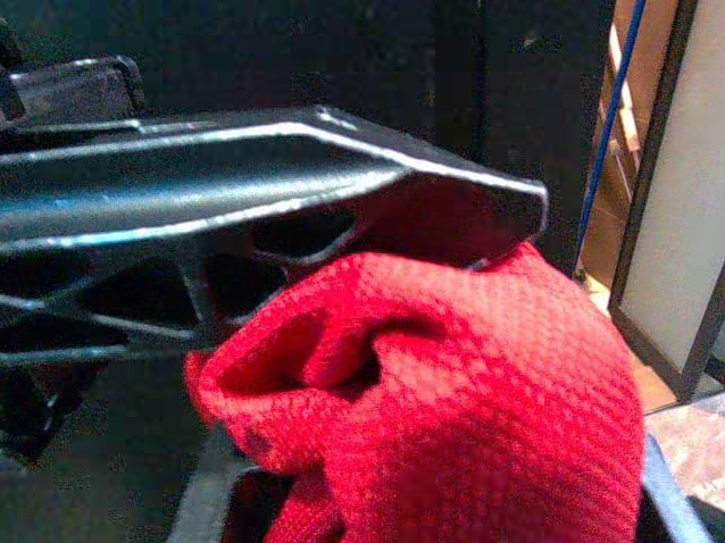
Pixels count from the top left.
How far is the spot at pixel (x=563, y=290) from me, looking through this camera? Roughly 6.3 cm.
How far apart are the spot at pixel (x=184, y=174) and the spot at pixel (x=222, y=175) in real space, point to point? My estimate is 0.5 cm.
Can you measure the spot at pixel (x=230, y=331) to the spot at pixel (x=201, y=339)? Roughly 0.4 cm in a straight line.
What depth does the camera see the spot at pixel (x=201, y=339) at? 6.4 cm.
